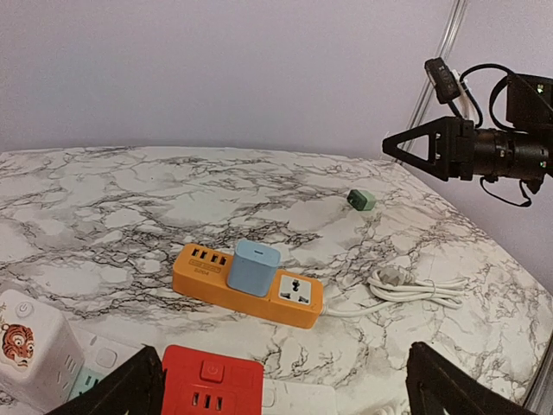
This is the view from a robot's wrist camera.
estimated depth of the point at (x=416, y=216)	62.2 cm
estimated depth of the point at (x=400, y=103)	83.2 cm
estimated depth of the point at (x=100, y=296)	25.0 cm
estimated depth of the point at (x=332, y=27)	59.1 cm
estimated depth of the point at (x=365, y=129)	82.9 cm
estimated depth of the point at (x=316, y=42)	60.2 cm
